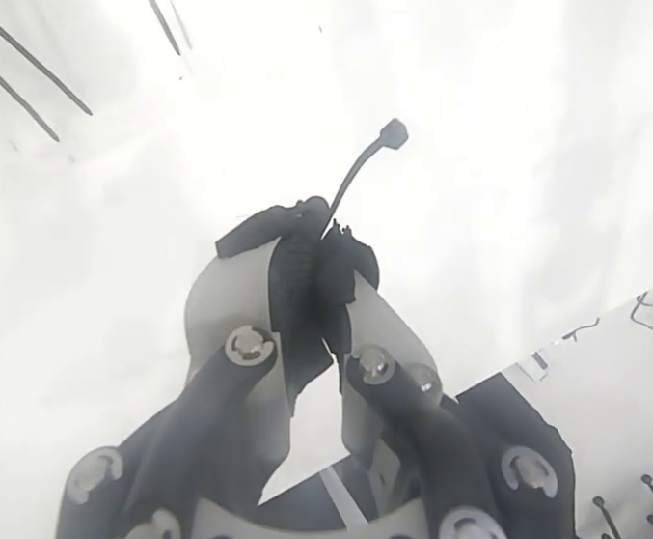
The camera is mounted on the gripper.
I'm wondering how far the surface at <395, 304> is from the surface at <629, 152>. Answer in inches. approx. 9.4 in
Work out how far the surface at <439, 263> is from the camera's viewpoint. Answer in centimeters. approx. 32.7 cm
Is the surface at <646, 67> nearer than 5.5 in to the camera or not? nope
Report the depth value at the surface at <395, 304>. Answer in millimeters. approx. 327 mm
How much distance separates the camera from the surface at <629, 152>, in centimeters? approx. 35.8 cm
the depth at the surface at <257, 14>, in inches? approx. 7.9 in
